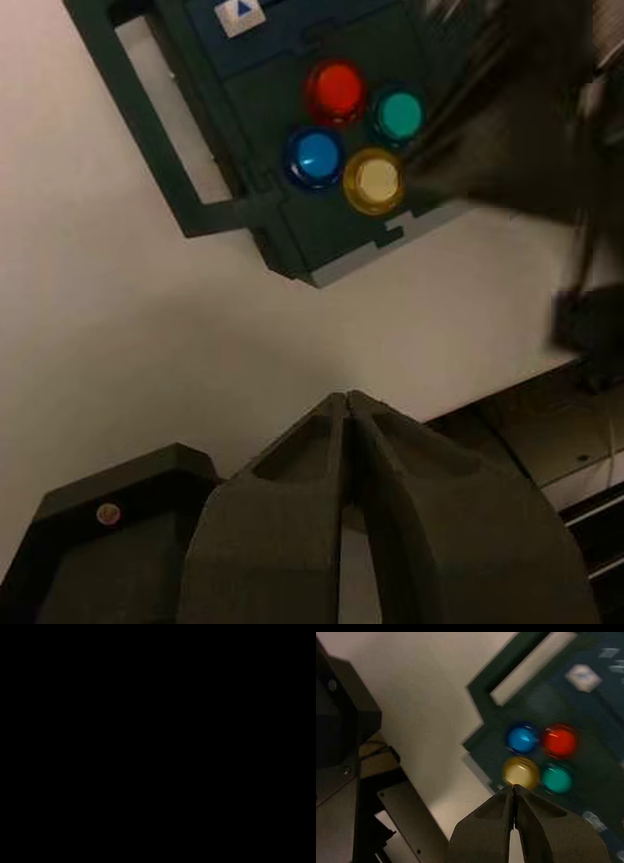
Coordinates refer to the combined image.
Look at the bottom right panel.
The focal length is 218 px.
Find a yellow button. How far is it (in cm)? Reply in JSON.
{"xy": [521, 772], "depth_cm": 20.1}
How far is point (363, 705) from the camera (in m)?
0.212
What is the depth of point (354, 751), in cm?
21.7
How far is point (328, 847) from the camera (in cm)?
25.0
